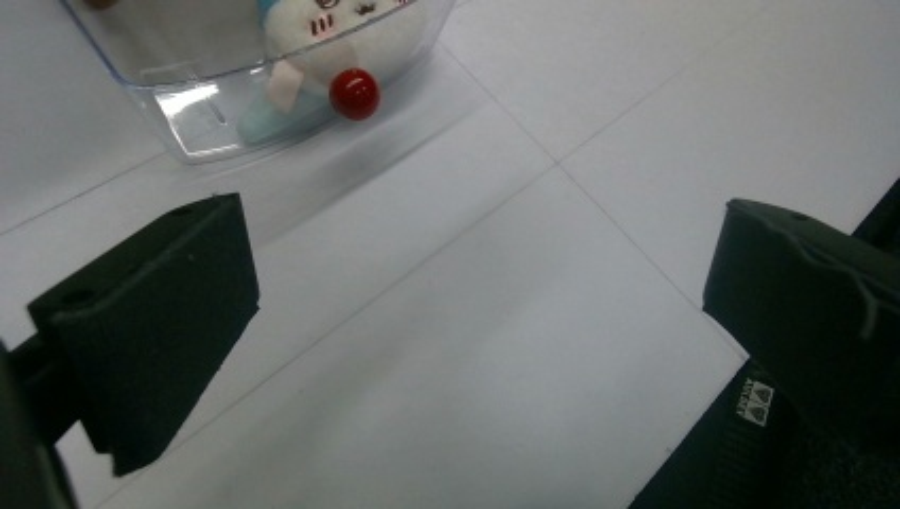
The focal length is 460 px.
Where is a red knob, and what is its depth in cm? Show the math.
Pixel: (355, 94)
Edge pixels: (337, 76), (373, 112)
Size in the image = sqrt((373 - 337)**2 + (112 - 76)**2) = 51 px
Real size ~ 1.6 cm
Depth = focal length * real size / size in the image = 460 * 1.6 / 51 = 14.4 cm
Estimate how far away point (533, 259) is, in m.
0.178
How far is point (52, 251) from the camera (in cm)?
15.1
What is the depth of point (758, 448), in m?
0.160
